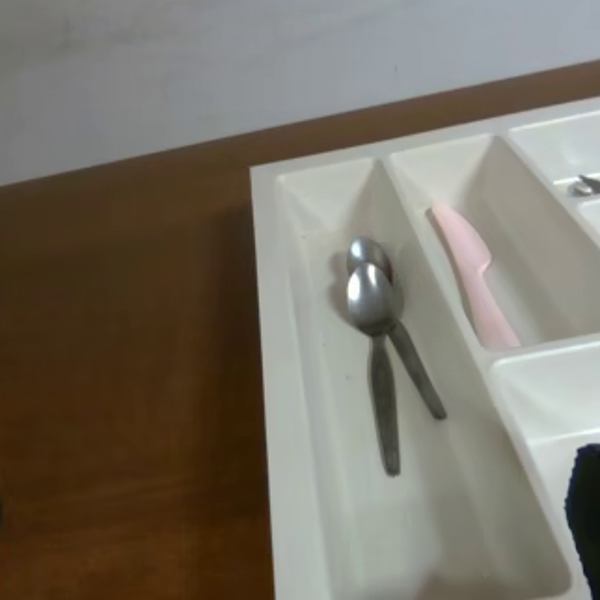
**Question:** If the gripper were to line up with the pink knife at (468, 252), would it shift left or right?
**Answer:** Right for the pink knife at (468, 252).

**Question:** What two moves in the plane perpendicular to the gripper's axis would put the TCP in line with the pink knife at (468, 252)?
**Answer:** Move the gripper 11.6 cm to the right and 9.0 cm down.

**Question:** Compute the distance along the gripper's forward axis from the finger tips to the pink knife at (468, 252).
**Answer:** Something like 28.0 cm.

